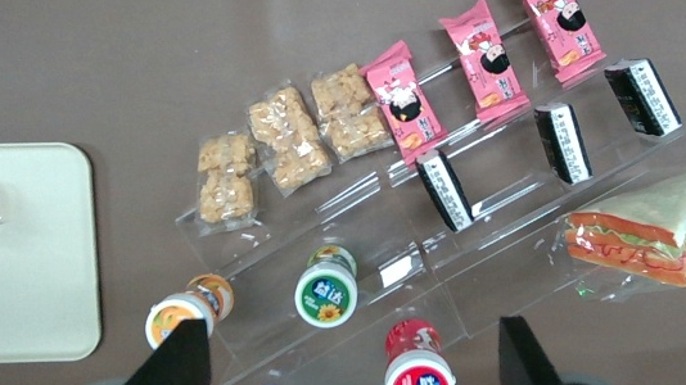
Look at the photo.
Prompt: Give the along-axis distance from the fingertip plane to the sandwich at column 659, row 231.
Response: Roughly 8.2 inches ahead of the tips.

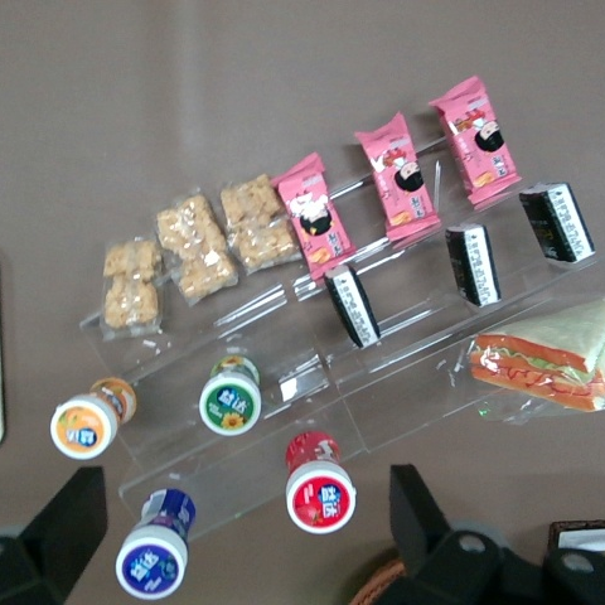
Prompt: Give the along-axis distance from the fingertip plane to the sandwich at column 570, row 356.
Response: Roughly 8.0 inches ahead of the tips.

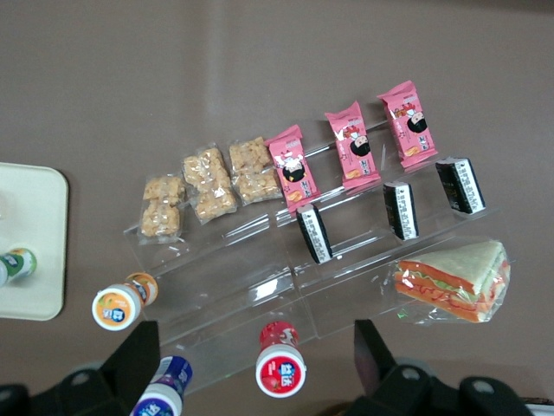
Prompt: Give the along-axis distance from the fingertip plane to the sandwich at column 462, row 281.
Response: Roughly 7.3 inches ahead of the tips.

